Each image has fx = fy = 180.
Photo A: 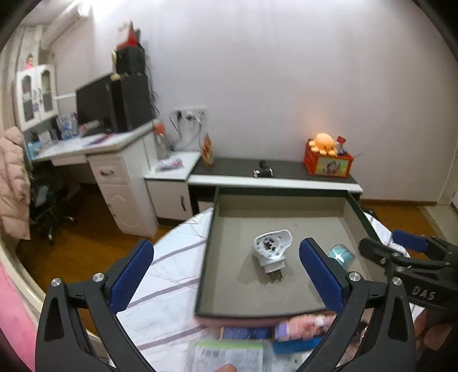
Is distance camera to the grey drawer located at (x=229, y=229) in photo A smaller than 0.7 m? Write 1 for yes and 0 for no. 1
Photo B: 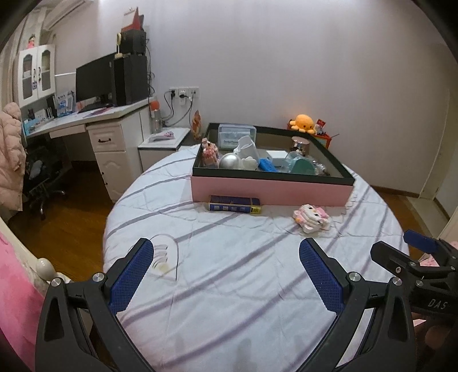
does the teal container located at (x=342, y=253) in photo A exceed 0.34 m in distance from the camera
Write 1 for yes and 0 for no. 0
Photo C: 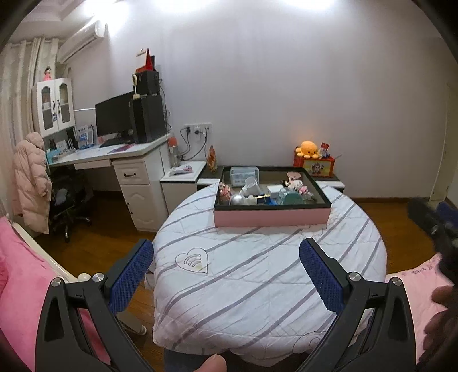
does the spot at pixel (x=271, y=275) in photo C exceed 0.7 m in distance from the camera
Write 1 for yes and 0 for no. 0
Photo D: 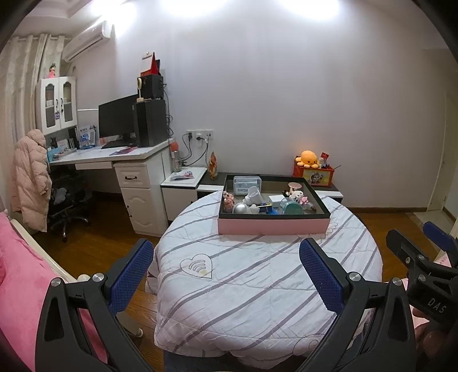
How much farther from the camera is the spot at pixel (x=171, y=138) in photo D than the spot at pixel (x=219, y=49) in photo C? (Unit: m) 0.412
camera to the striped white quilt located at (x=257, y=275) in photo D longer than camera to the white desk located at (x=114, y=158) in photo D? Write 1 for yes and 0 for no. 0
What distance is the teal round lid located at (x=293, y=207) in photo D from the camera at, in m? 0.441
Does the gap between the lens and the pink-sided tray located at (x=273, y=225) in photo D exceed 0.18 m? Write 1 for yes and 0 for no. 1
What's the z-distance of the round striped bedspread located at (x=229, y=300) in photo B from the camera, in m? 0.152
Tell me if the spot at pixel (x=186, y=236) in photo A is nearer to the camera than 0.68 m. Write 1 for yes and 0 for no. 1
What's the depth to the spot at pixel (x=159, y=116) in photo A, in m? 1.221
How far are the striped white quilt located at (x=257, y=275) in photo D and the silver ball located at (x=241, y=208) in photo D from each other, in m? 0.183
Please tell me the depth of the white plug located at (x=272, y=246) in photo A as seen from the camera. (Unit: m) 0.234
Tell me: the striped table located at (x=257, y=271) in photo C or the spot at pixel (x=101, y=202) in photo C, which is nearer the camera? striped table located at (x=257, y=271) in photo C
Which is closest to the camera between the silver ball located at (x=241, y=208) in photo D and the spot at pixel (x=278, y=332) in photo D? spot at pixel (x=278, y=332) in photo D
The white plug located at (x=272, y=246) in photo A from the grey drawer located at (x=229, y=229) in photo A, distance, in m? 0.101
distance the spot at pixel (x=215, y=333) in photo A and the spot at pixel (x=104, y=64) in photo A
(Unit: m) 1.820
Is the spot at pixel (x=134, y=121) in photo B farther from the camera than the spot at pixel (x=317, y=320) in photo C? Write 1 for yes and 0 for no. 1
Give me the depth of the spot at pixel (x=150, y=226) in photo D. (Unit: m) 1.370
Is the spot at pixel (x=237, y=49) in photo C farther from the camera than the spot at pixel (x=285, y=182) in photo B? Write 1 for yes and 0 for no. 1
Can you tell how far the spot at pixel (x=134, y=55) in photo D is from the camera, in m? 1.222
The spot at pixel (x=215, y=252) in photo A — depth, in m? 0.268
